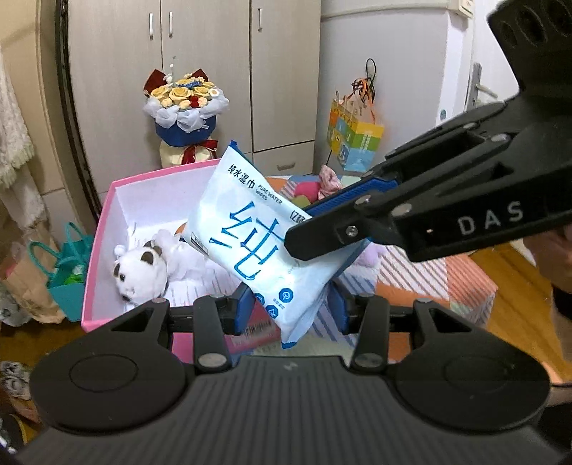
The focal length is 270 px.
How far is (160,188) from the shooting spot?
412 mm

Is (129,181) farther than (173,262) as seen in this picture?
Yes

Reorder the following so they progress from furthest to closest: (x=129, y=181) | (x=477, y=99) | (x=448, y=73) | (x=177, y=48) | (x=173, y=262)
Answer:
(x=177, y=48) → (x=477, y=99) → (x=448, y=73) → (x=129, y=181) → (x=173, y=262)

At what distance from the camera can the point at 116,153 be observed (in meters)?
0.833

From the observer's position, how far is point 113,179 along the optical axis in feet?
2.868

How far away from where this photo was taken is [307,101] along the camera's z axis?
1159 mm

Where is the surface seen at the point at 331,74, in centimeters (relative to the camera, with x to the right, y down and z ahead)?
(19.7, -66.6, 108.1)

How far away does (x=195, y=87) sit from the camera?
0.695 meters

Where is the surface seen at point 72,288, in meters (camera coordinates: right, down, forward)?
(-0.719, 0.225, 0.650)

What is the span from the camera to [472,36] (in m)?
0.537

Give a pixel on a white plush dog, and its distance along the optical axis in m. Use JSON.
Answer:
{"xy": [142, 268], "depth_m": 0.286}

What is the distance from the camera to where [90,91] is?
0.657 meters

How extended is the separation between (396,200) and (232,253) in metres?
0.100

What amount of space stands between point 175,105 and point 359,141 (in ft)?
1.986

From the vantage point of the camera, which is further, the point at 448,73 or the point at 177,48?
the point at 177,48

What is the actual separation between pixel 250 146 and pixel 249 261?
41.72 inches

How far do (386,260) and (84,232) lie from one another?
126.7 cm

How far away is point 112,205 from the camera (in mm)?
349
